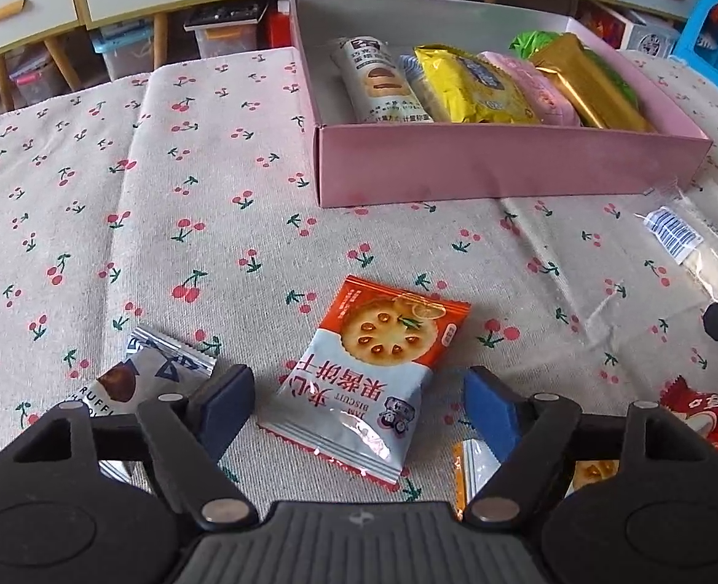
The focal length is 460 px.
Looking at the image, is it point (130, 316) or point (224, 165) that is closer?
point (130, 316)

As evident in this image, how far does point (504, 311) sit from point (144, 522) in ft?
0.51

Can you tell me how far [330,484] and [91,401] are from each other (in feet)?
0.27

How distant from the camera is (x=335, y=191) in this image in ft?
0.66

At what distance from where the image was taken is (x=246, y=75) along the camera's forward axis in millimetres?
292

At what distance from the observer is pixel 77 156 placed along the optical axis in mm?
238

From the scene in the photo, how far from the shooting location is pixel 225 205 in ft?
0.69

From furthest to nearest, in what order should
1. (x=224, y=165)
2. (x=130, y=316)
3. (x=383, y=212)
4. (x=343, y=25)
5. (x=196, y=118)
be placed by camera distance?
(x=343, y=25), (x=196, y=118), (x=224, y=165), (x=383, y=212), (x=130, y=316)

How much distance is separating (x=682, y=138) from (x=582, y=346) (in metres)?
0.15

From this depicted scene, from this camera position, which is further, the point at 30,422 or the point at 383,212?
the point at 383,212

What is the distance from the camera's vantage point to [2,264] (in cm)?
18.5

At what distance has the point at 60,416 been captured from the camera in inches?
3.13

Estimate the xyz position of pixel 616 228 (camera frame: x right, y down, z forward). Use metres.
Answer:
(0.138, -0.033, 0.217)

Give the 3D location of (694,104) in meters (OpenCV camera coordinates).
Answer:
(0.332, -0.180, 0.333)

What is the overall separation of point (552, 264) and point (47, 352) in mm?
226

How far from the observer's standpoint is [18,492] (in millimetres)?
53

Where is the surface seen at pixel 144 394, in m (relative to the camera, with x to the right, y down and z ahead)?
(-0.071, 0.034, 0.138)

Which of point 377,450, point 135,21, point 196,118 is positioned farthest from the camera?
point 135,21

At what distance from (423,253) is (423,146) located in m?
0.05

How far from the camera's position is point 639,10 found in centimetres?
100.8

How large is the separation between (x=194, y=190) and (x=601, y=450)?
20.9 cm

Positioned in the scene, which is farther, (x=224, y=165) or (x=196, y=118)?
(x=196, y=118)

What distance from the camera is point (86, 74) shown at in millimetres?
902
